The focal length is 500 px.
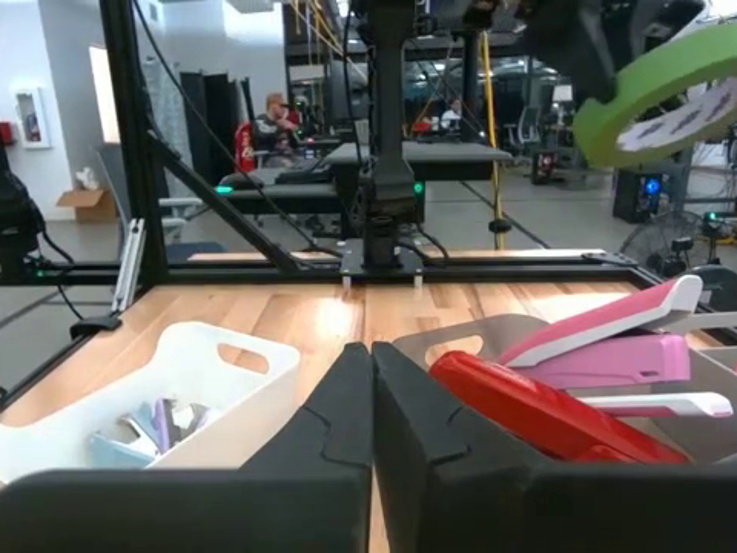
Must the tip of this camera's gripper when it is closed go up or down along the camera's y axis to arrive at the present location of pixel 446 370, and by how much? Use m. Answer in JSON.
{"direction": "down", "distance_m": 0.048}

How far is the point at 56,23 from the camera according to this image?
3.90 m

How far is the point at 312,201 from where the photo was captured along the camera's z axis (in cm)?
124.3

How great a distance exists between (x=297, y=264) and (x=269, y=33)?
196.65 inches

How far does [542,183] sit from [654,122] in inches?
213.74

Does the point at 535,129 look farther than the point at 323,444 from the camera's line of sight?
Yes

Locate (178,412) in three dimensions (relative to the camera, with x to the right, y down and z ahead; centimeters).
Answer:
(-15.5, 11.1, 39.3)

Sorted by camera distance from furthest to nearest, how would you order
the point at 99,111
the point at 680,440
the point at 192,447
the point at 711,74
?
the point at 99,111, the point at 680,440, the point at 711,74, the point at 192,447

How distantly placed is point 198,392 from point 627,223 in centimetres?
432.5

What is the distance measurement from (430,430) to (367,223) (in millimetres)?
686

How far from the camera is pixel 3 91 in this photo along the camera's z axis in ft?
12.65

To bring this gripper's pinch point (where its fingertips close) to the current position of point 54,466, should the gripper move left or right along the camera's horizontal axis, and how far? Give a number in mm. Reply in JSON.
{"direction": "left", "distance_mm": 215}

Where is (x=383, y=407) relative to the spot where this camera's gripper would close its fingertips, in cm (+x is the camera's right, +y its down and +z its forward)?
(0.1, 0.3, -2.5)

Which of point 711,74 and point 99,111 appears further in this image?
point 99,111

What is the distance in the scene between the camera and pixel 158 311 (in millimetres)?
666

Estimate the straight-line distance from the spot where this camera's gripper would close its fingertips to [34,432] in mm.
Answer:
316

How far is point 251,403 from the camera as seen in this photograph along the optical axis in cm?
31.0

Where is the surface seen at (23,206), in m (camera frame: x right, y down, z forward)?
(-0.530, -0.108, 0.718)

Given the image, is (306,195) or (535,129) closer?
(306,195)

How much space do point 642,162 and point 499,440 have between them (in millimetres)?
406

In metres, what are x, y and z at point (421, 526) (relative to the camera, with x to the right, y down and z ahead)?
(0.007, 0.034, 0.069)

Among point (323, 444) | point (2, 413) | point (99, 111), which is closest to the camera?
point (323, 444)

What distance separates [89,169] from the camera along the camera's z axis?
4337 millimetres

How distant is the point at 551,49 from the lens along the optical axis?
362 mm

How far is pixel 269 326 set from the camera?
24.12 inches

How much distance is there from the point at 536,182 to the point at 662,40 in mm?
5372

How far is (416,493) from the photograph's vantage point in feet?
0.23
